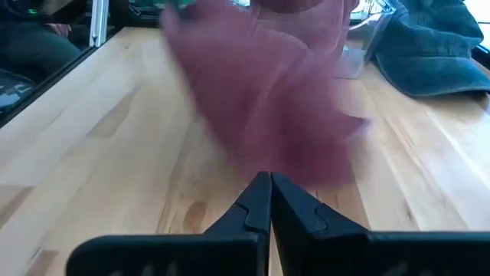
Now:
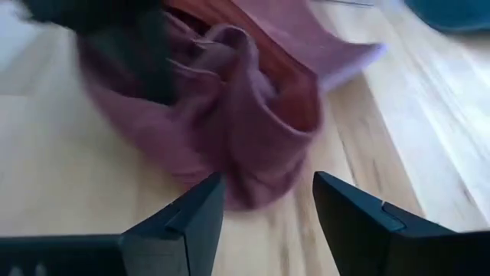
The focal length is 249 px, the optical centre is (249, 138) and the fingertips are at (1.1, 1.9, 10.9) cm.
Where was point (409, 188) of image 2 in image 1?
[360, 208]
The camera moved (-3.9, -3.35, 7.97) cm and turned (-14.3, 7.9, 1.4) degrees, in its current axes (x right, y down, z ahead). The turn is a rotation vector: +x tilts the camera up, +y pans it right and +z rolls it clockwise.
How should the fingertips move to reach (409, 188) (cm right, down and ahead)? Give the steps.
Same point in image 1: (360, 208)
Lens distortion: small
With the camera's turn undone = (360, 208) rotated by (14.3, -7.9, -1.4) degrees = (319, 140)
Shift in x = 319 - 409 = -90 px
Pixels from centre = 319 - 249 = 70 px
Depth = (focal length · move right - pixels from centre · move ahead) / shift = (249 · (-3.9) - 70 · 7.97) / (-90) = (-971.1 - 557.9) / (-90) = -1529 / (-90) = 17.0 cm
Right of the camera = (x - centre x) · depth / focal length = (409 - 249) · 17.0 / 249 = 10.9 cm
Down from the camera = (y - centre y) · depth / focal length = (188 - 138) · 17.0 / 249 = 3.4 cm
From the fingertips = (right, down, depth) - fingertips = (10.9, 3.4, 17.0) - (1.1, 1.9, 10.9) = (9.8, 1.5, 6.1) cm
Would the fingertips close on that exact spot? no
